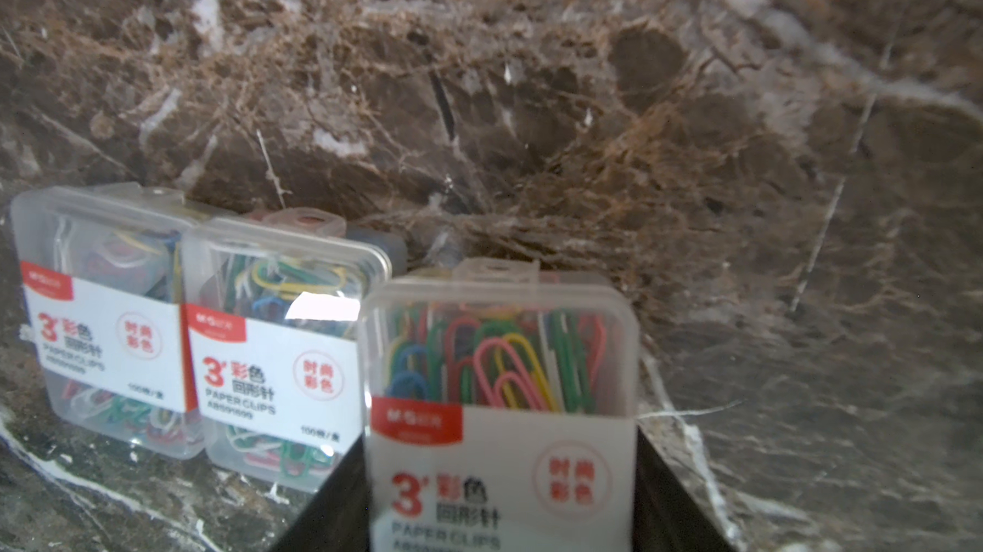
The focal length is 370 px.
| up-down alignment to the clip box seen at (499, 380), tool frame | up by 3.7 centimeters |
